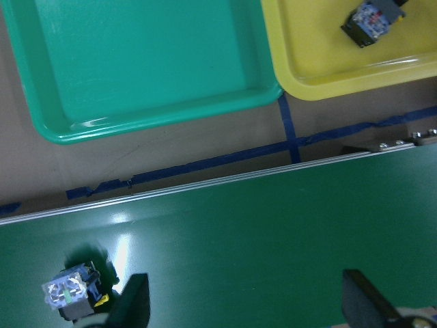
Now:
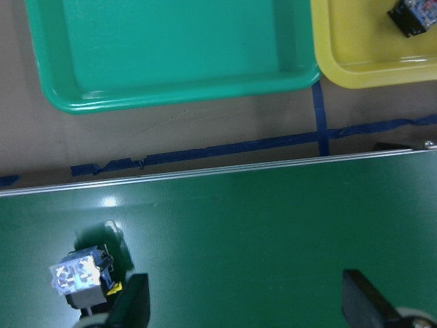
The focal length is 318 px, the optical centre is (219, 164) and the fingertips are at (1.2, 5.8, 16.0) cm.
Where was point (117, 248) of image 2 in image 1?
[102, 264]
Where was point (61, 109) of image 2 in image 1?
[52, 141]
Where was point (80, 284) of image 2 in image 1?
[70, 298]
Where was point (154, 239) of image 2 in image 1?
[136, 253]
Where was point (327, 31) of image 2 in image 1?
[284, 51]
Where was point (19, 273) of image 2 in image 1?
[16, 292]
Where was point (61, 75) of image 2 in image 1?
[50, 110]
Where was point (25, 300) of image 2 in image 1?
[23, 316]
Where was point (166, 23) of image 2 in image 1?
[141, 55]
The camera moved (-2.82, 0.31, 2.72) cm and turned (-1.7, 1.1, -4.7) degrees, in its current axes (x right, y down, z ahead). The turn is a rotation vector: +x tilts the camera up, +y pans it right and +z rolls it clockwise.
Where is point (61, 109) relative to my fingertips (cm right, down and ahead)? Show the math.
Same point in image 1: (52, 141)
Lens distortion: small
With the camera's turn undone = (52, 141) rotated by (1.7, -1.1, 4.7) degrees = (46, 117)
Parallax in x = 46 - 61 = -15 px
Pixels from centre = 46 - 219 = -173 px
Depth = (focal length * move right - pixels from centre * move ahead) / parallax = (318 * (-2.82) - (-173) * 2.72) / (-15) = (-896.76 - (-470.56)) / (-15) = -426.2 / (-15) = 28.4 cm
Right of the camera = (x - centre x) * depth / focal length = (61 - 219) * 28.4 / 318 = -14.1 cm
Down from the camera = (y - centre y) * depth / focal length = (109 - 164) * 28.4 / 318 = -4.9 cm
From the fingertips = (right, down, depth) - fingertips = (-14.1, -4.9, 28.4) - (1.2, 5.8, 16.0) = (-15.3, -10.7, 12.4) cm
Between the fingers? no
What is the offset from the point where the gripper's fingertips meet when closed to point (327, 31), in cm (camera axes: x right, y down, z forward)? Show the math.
Same point in image 1: (284, 51)
Lens distortion: small
With the camera's turn undone = (284, 51) rotated by (1.7, -1.1, 4.7) degrees = (288, 46)
Parallax in x = 288 - 327 = -39 px
Pixels from centre = 288 - 219 = 69 px
Depth = (focal length * move right - pixels from centre * move ahead) / parallax = (318 * (-2.82) - 69 * 2.72) / (-39) = (-896.76 - 187.68) / (-39) = -1084.44 / (-39) = 27.8 cm
Right of the camera = (x - centre x) * depth / focal length = (327 - 219) * 27.8 / 318 = 9.4 cm
Down from the camera = (y - centre y) * depth / focal length = (31 - 164) * 27.8 / 318 = -11.6 cm
From the fingertips = (right, down, depth) - fingertips = (9.4, -11.6, 27.8) - (1.2, 5.8, 16.0) = (8.2, -17.4, 11.8) cm
Between the fingers? no
